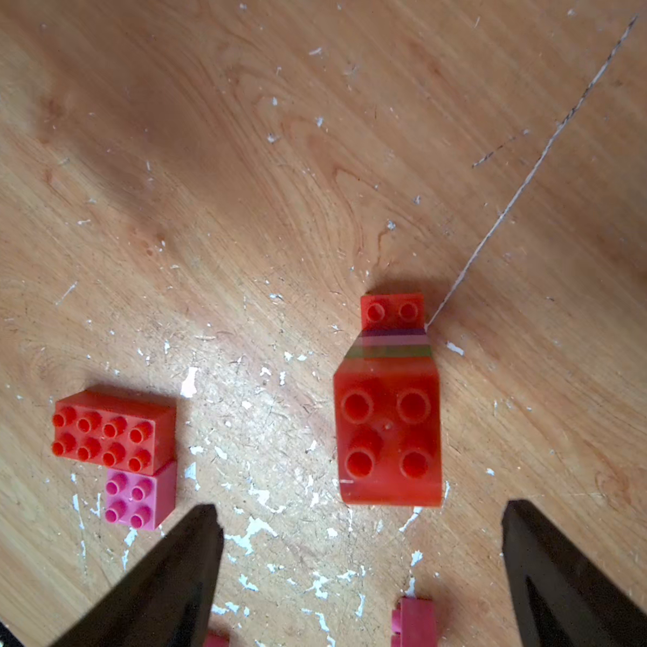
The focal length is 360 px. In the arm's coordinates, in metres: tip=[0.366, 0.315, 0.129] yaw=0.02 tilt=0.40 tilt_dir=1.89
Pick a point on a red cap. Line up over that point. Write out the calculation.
Red cap: pixel (386, 438)
Going straight down, the gripper lands at: (368, 494)
Gap right in the image ≈ 0.004 m
Gap up in the image ≈ 0.016 m
Image right, in the arm's axes = (cos(yaw), sin(yaw)) = (cos(0.02), sin(0.02)) = (1.000, 0.020)
Image up, in the arm's axes = (-sin(yaw), cos(yaw)) = (-0.020, 1.000)
Move = gap right × image right + gap up × image up = 0.004 × (1.000, 0.020) + 0.016 × (-0.020, 1.000) = (0.004, 0.016) m
Goal = tip + move = (0.366, 0.315) + (0.004, 0.016) = (0.370, 0.331) m
Distance to move = √(0.004² + 0.016²) = 0.016 m
Lined up to begin with (within 0.02 m)? 0.016 < 0.02, so yes
